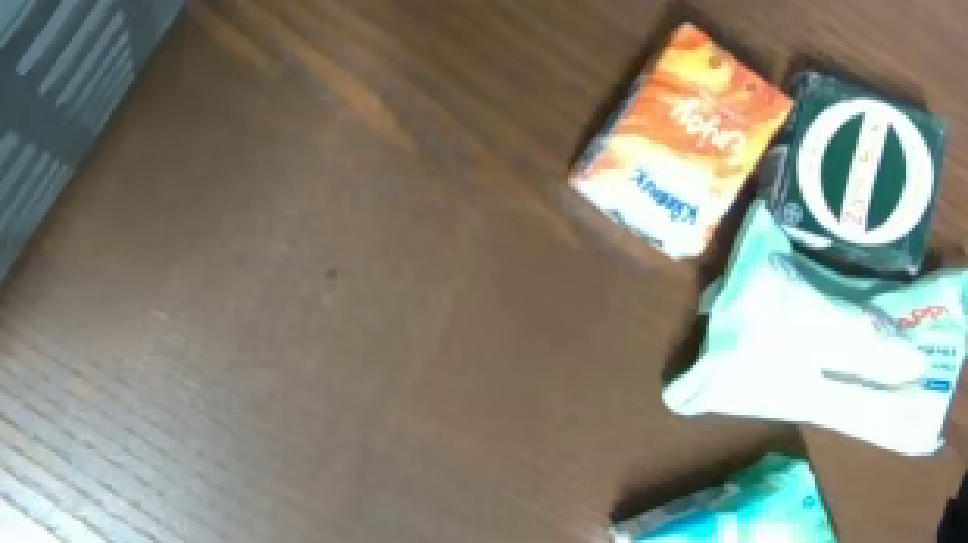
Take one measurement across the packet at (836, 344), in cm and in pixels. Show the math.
Real size ≈ 9.8 cm
Endpoints: (704, 303), (958, 382)
Size in pixels = √((958 − 704)² + (382 − 303)²) = 266 px
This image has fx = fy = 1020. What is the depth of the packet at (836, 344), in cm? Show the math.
Depth = focal length × real size / size in pixels = 1020 × 9.8 / 266 = 37.6 cm
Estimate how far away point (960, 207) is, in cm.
41.9
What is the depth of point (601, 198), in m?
0.373
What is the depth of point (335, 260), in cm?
37.4
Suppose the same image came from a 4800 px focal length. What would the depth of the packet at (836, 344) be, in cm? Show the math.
Depth = focal length × real size / size in pixels = 4800 × 9.8 / 266 = 176.8 cm
